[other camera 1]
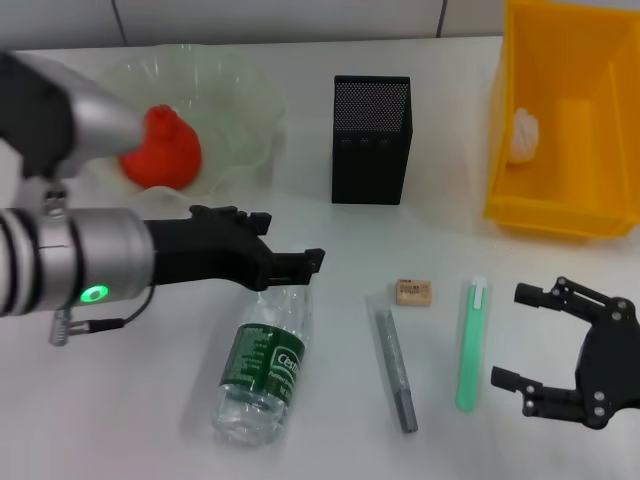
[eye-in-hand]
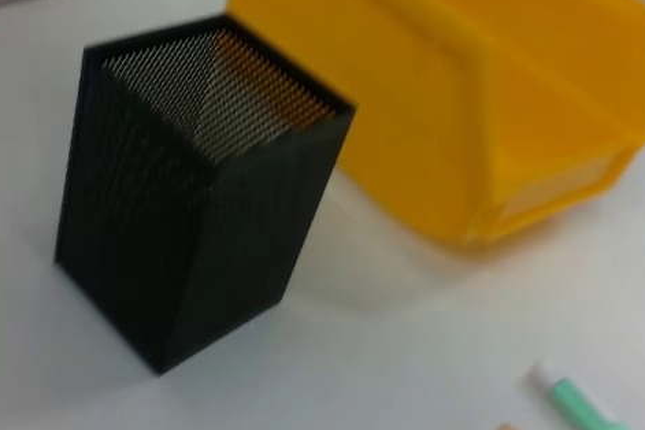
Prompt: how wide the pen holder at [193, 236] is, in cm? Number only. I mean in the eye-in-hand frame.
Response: 9.8

